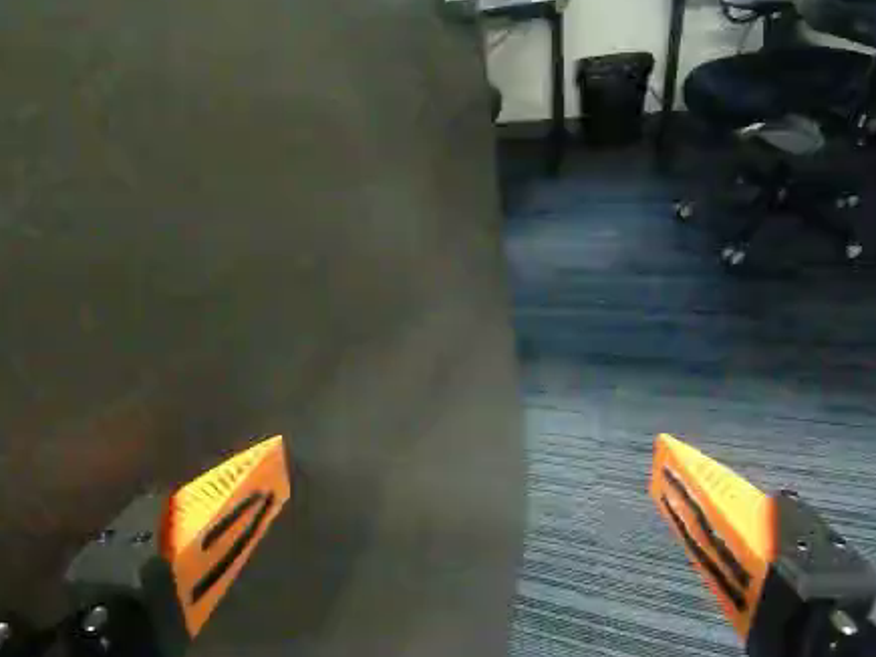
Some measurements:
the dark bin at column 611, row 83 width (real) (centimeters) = 32
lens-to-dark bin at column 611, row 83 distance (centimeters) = 240
